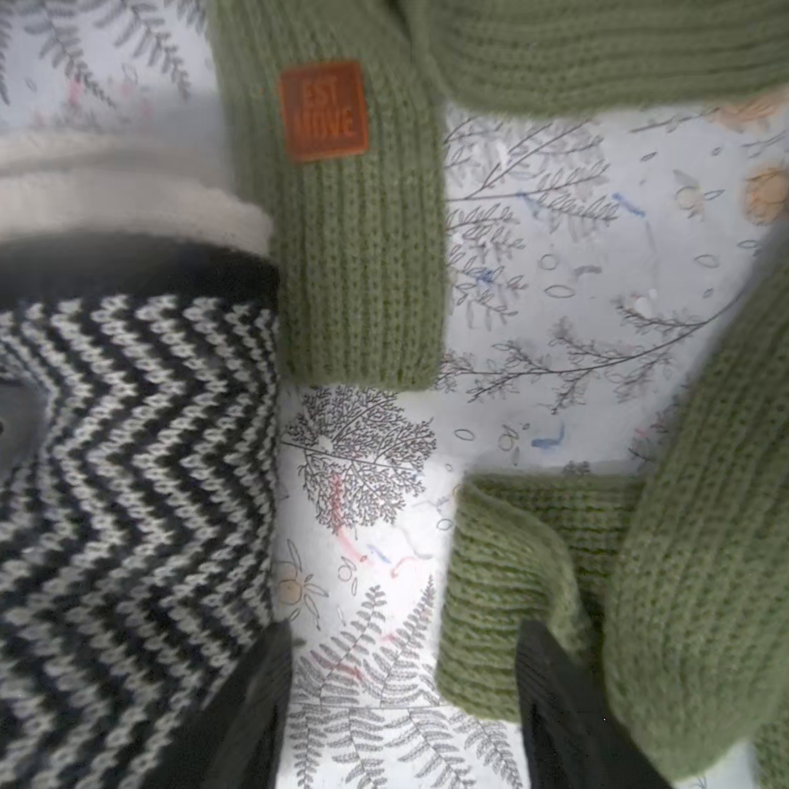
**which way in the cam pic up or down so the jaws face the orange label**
In image space, the end effector points at the orange label after moving up.

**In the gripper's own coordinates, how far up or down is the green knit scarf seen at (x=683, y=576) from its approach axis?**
For the arm to point straight at the green knit scarf seen at (x=683, y=576), its up/down shift in the gripper's frame is 3.0 centimeters down.

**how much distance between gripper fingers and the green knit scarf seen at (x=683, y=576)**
Measured at the fingertips, my distance to the green knit scarf seen at (x=683, y=576) is 10.9 centimeters.

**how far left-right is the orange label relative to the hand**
The horizontal offset in the image from the tool tip to the orange label is 3.3 centimeters left.

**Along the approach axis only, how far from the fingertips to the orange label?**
Along the gripper's pointing direction, the orange label lies ahead of the fingertips by 13.2 centimeters.

